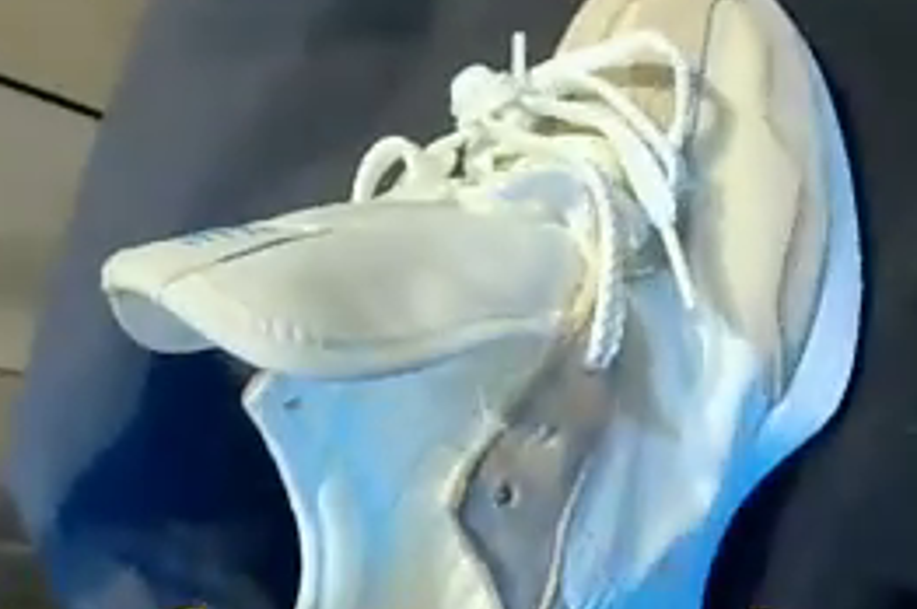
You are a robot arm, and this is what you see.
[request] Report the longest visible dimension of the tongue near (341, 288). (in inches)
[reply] Around 3.6 inches.
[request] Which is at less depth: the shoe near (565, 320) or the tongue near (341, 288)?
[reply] The tongue.
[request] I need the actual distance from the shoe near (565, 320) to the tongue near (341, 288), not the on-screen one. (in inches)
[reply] Around 1.8 inches.
